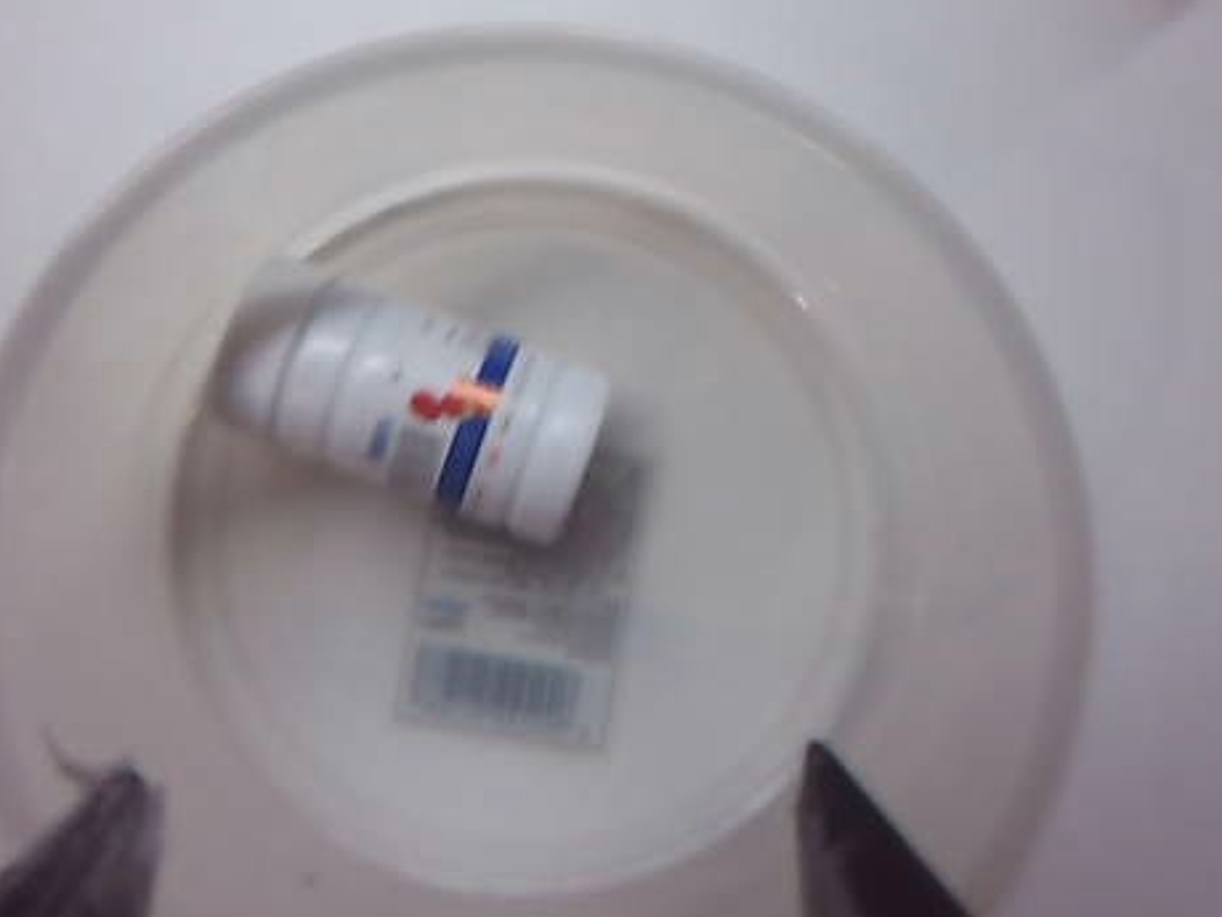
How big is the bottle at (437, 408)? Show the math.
Real span ≈ 6.2 cm
Edges: (230, 330), (585, 464)
Apparent span = √((585 − 230)² + (464 − 330)²) = 379 px
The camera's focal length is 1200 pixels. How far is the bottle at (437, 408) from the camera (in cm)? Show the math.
Distance from the camera = focal length × real span ÷ apparent span = 1200 × 6.2 ÷ 379 = 19.6 cm
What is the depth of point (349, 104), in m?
0.23
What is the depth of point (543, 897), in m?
0.23
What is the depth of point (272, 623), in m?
0.23
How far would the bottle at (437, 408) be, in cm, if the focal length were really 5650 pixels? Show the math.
Distance from the camera = focal length × real span ÷ apparent span = 5650 × 6.2 ÷ 379 = 92.4 cm
